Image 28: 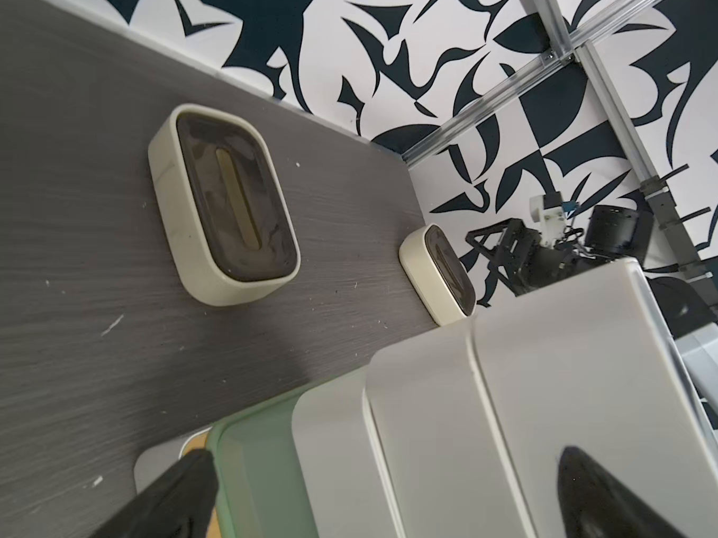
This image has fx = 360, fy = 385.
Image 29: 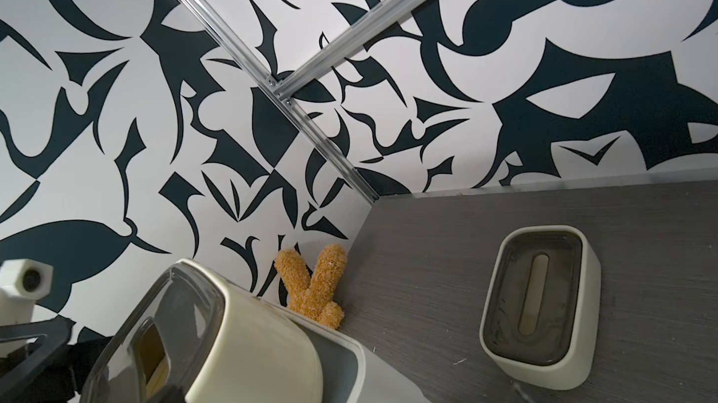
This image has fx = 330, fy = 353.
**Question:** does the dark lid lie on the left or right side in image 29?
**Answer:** right

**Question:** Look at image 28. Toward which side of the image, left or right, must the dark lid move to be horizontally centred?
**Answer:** right

